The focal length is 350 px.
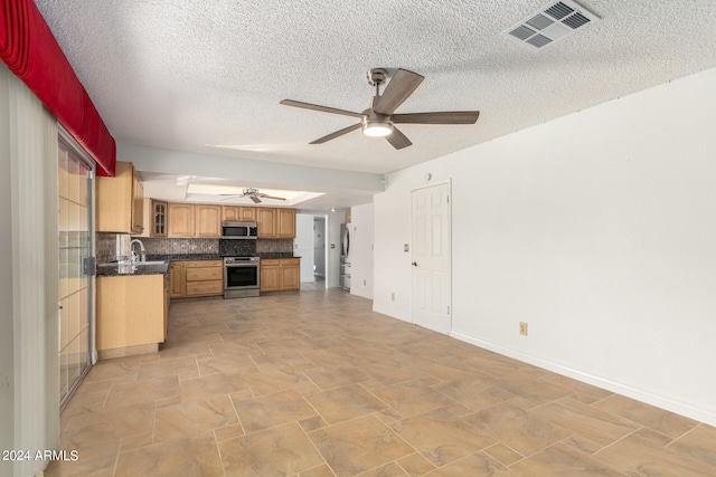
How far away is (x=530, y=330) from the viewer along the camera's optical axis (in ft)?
11.3

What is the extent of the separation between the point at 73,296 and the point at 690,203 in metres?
4.63

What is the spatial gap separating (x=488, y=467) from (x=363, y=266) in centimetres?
581

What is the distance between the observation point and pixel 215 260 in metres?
7.29

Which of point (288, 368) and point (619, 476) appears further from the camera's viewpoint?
point (288, 368)

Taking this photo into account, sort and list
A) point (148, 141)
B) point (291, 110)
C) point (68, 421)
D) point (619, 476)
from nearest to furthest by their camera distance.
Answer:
point (619, 476)
point (68, 421)
point (291, 110)
point (148, 141)

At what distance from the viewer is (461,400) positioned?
8.65ft

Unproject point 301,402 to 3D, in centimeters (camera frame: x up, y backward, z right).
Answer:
(-121, -260, -42)

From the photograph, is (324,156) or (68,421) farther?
(324,156)

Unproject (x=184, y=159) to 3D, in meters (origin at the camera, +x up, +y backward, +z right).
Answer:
(0.96, -4.28, -2.11)

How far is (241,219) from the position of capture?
7.77 meters

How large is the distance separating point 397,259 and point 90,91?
4.14 m

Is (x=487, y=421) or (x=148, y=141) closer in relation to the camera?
(x=487, y=421)

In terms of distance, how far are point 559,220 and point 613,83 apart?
1168 millimetres

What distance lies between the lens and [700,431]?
2215 mm

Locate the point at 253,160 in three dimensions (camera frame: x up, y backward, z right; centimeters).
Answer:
(104, -468, -139)

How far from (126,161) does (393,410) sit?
3.79 m

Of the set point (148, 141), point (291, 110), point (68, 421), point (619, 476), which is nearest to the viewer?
point (619, 476)

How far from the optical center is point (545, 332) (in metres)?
3.31

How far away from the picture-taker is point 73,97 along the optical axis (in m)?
2.16

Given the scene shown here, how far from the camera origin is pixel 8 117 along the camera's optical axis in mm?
1513

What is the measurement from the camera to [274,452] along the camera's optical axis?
198cm

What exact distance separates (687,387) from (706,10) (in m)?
2.31
